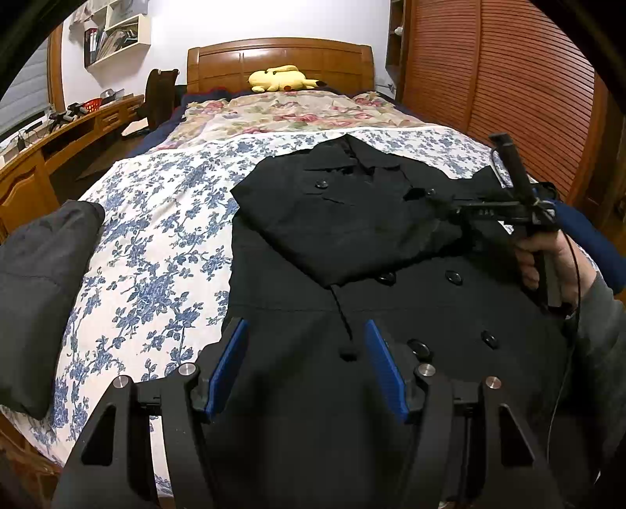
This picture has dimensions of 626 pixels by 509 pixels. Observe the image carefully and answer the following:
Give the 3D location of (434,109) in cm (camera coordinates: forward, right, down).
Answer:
(104.0, 73.2, -89.5)

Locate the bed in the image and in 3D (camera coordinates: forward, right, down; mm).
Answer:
(156, 234), at (302, -220, -44)

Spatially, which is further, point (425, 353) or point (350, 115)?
point (350, 115)

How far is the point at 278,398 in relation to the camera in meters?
0.14

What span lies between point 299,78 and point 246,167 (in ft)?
4.23

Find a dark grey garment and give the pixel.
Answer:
[42,282]

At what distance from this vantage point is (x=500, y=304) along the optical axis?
20.3cm

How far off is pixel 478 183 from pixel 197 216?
1.781 ft

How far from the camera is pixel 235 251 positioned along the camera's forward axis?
262 millimetres

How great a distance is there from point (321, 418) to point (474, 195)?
18.65 inches

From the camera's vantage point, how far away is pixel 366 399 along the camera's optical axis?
14.2 cm

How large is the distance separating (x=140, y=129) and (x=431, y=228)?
1526 mm

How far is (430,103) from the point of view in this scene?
3.463 feet

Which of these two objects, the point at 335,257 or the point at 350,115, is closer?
the point at 335,257

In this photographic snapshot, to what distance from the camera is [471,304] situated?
8.16 inches

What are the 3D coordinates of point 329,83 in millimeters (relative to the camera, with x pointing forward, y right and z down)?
(1454, 168, -1372)

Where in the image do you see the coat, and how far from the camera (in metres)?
[352, 234], 0.275 metres

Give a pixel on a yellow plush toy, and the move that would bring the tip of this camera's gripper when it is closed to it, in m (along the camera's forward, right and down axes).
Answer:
(282, 78), offset (1.093, -0.161, -1.242)

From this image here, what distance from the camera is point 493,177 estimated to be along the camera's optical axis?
0.40 m

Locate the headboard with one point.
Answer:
(282, 54)

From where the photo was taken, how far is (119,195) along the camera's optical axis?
1.306 ft

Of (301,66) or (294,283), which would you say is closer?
(294,283)
